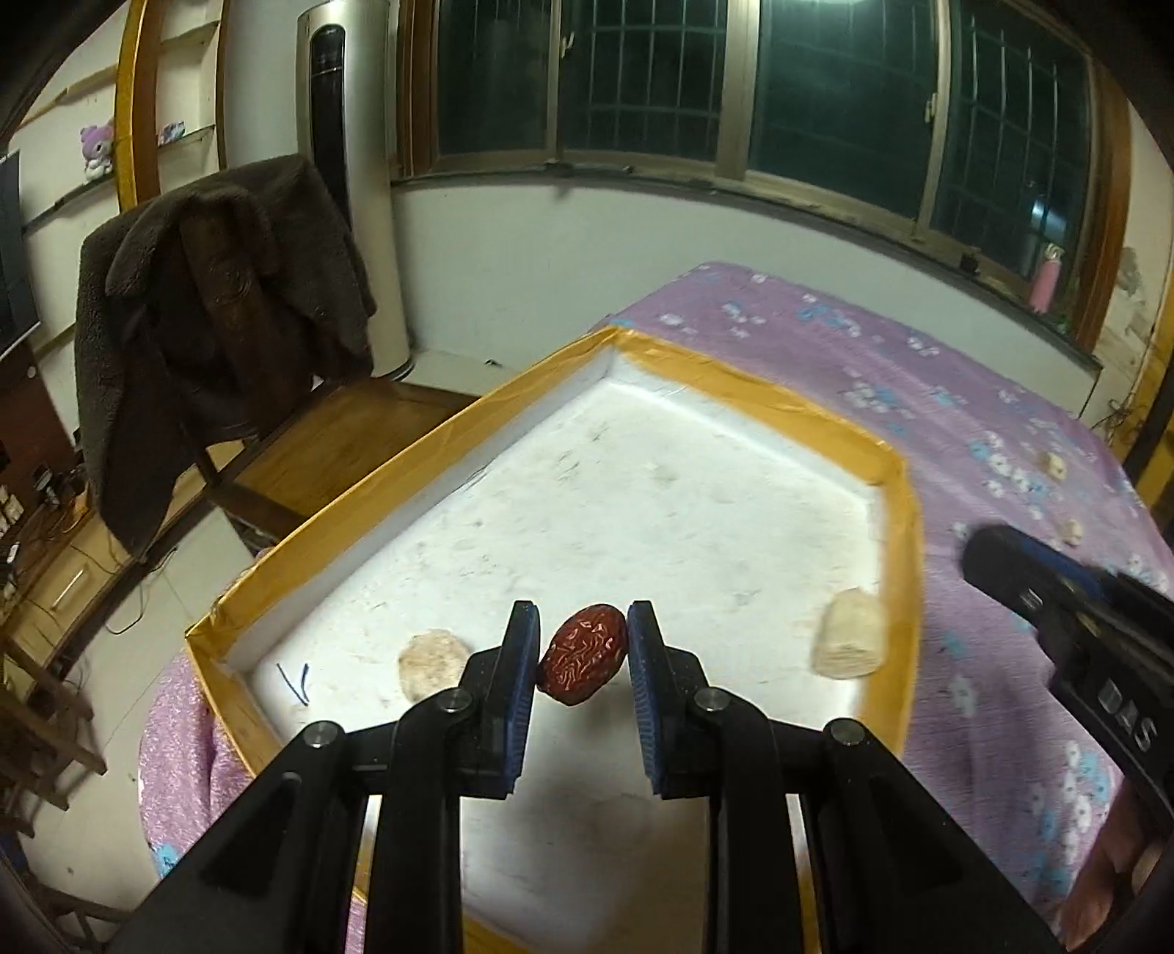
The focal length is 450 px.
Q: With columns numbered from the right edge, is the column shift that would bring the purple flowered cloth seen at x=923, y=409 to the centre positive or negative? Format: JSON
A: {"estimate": "positive"}
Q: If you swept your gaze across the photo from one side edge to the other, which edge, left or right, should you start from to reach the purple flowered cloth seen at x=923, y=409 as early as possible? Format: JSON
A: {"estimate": "right"}
